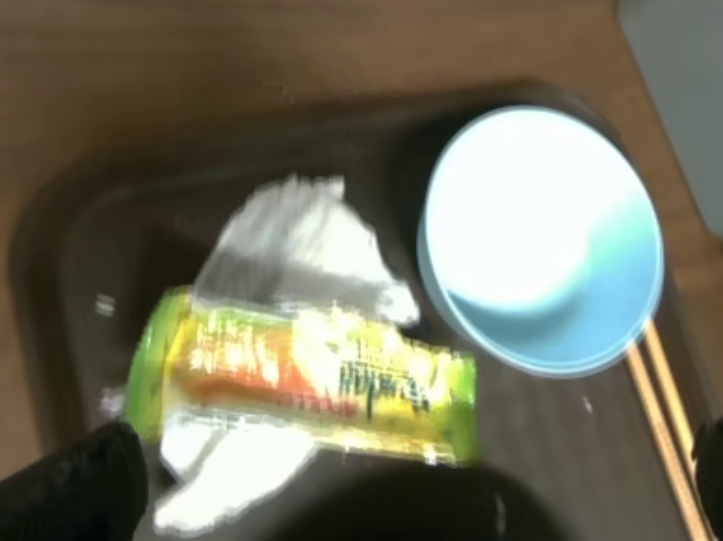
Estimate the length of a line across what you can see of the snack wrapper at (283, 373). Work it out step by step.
True span ≈ 13.3 cm
Endpoints: (134, 361), (475, 390)
Apparent span = sqrt((475 - 134)^2 + (390 - 361)^2) = 342 px
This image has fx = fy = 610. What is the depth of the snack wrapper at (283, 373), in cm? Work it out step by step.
Depth = focal length * true span / apparent span = 610 * 13.3 / 342 = 23.7 cm
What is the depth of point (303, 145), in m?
0.292
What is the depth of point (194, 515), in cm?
22.7
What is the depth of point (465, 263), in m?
0.301
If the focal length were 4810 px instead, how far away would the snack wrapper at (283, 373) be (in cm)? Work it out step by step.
Depth = focal length * true span / apparent span = 4810 * 13.3 / 342 = 187.1 cm
